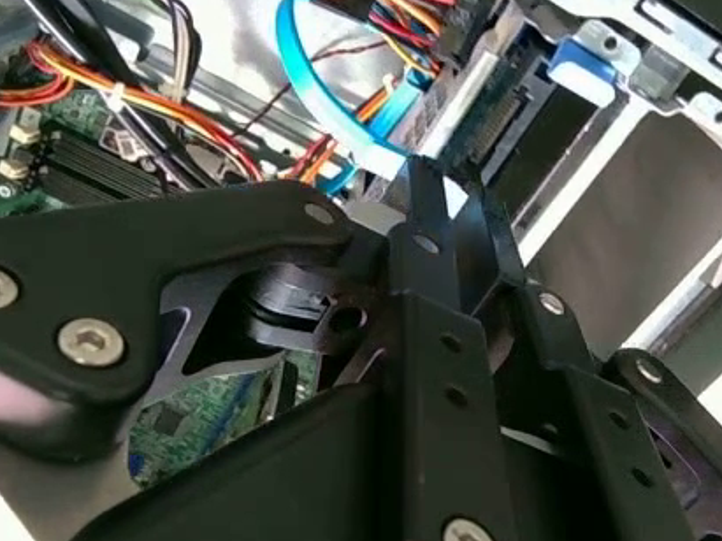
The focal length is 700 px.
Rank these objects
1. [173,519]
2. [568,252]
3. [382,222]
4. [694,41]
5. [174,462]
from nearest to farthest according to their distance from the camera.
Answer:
1. [173,519]
2. [382,222]
3. [694,41]
4. [568,252]
5. [174,462]

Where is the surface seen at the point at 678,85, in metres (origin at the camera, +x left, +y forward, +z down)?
(-0.079, 0.168, -0.046)

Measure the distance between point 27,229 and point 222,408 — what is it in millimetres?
356

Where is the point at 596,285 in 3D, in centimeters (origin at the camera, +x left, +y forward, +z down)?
(-9.4, 27.4, 0.6)

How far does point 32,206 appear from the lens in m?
0.357

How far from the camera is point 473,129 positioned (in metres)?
0.187

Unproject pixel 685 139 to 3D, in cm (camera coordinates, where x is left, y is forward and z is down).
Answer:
(-12.1, 25.1, -4.9)

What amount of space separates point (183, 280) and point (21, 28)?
9.74 inches

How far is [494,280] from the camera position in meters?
0.129

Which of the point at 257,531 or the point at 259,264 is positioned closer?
the point at 257,531

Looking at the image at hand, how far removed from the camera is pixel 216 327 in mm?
109

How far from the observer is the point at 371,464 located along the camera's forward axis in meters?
0.078

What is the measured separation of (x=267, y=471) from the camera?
0.235ft

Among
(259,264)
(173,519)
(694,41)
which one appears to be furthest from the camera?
(694,41)

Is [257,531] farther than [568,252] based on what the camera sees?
No

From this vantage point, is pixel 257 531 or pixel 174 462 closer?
pixel 257 531

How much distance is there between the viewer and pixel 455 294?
112 millimetres

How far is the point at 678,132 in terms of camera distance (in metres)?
0.260

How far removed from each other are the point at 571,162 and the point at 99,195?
0.245 meters

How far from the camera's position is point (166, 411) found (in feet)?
1.402

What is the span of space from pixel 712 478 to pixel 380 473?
0.056 meters

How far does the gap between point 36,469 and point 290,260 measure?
4.8 cm

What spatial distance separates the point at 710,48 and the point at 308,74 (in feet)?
0.309
